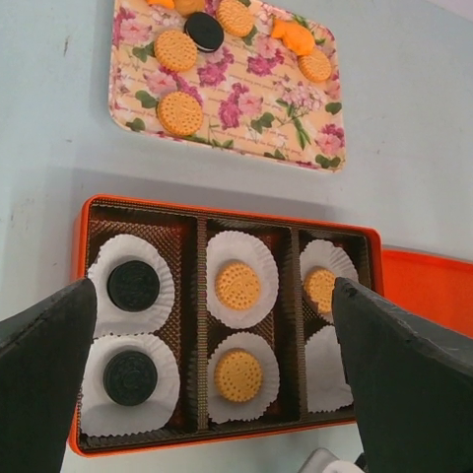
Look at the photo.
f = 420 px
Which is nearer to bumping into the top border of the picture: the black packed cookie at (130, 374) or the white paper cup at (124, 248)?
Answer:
The white paper cup
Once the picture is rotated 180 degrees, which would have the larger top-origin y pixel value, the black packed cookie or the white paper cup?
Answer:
The white paper cup
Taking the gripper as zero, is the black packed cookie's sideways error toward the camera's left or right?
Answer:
Left
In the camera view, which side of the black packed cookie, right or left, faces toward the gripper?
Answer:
Right
